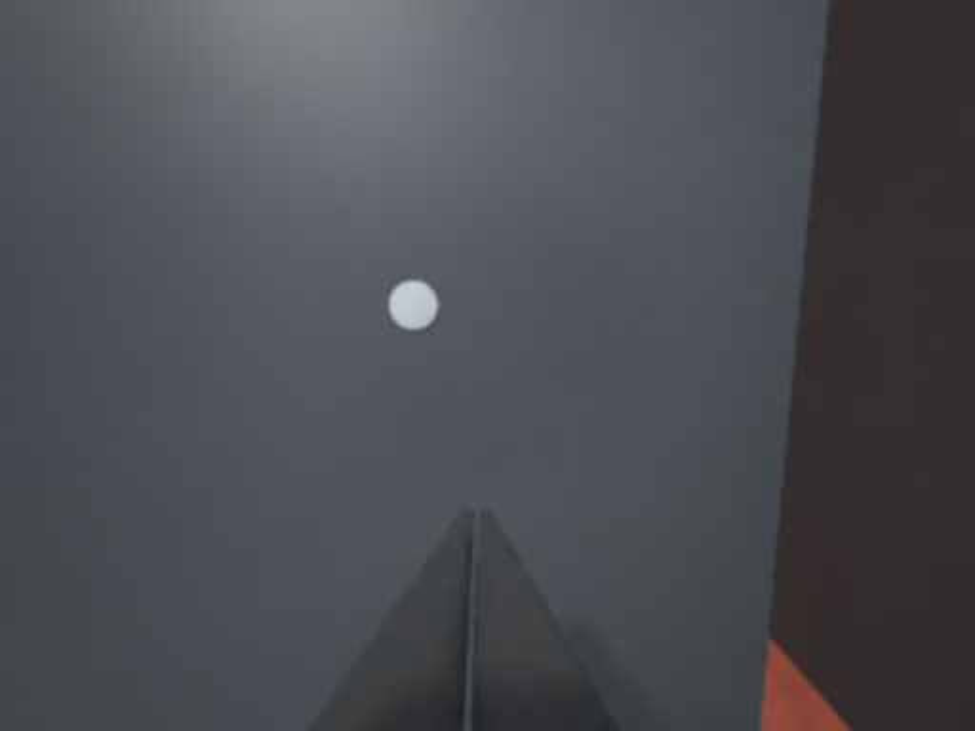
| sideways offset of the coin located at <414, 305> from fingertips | Left by 2.7 cm |
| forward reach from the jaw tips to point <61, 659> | 10.3 cm |
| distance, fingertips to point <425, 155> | 15.6 cm |
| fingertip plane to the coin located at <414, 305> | 10.0 cm |
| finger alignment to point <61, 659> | Left by 19.1 cm; down by 10.6 cm |
